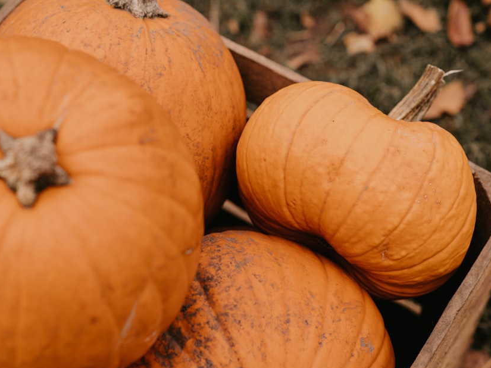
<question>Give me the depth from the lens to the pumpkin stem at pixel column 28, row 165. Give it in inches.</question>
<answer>approximately 19.4 in</answer>
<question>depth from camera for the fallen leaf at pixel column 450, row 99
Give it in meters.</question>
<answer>approximately 1.067 m</answer>
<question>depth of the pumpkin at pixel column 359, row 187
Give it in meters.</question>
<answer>approximately 0.612 m</answer>
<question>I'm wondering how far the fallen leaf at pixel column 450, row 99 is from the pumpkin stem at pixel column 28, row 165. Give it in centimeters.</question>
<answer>approximately 71.7 cm</answer>
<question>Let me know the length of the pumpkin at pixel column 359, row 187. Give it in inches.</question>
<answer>approximately 7.6 in</answer>
